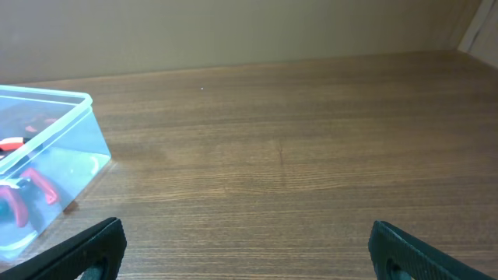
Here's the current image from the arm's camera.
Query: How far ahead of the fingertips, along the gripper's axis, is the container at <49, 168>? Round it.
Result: 16 cm.
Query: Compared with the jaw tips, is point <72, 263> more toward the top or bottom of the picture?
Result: Bottom.
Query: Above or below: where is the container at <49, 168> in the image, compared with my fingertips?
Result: Above.
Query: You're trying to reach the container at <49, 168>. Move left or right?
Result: Left.
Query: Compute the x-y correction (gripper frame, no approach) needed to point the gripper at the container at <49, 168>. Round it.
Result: Left: 22 cm, then down: 7 cm.
